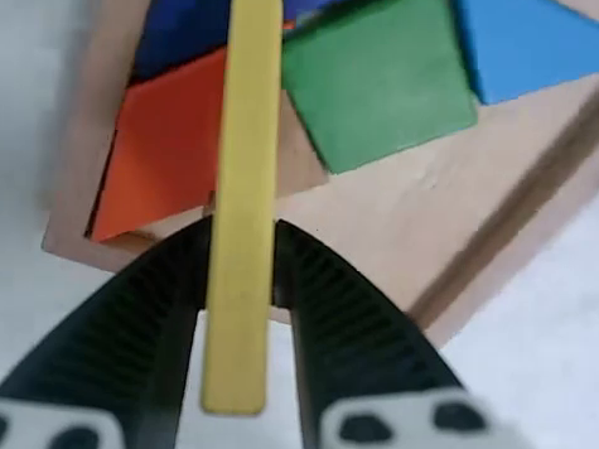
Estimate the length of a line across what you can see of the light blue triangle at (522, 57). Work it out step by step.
Physical span ~ 2.2 cm
Edge pixels: (501, 101), (550, 0)
Span in the image = sqrt((550 - 501)**2 + (101 - 0)**2) = 112 px
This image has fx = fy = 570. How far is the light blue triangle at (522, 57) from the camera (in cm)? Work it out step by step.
Depth = focal length * physical span / span in the image = 570 * 2.2 / 112 = 11.2 cm
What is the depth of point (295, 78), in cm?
11.8
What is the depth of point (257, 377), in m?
0.094
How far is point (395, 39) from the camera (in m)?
0.113
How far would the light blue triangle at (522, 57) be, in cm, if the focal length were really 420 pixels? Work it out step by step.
Depth = focal length * physical span / span in the image = 420 * 2.2 / 112 = 8.3 cm
